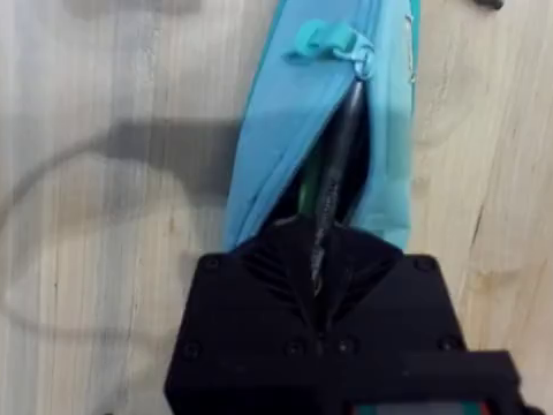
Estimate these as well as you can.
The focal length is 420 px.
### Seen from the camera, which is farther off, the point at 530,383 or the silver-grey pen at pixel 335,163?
the point at 530,383

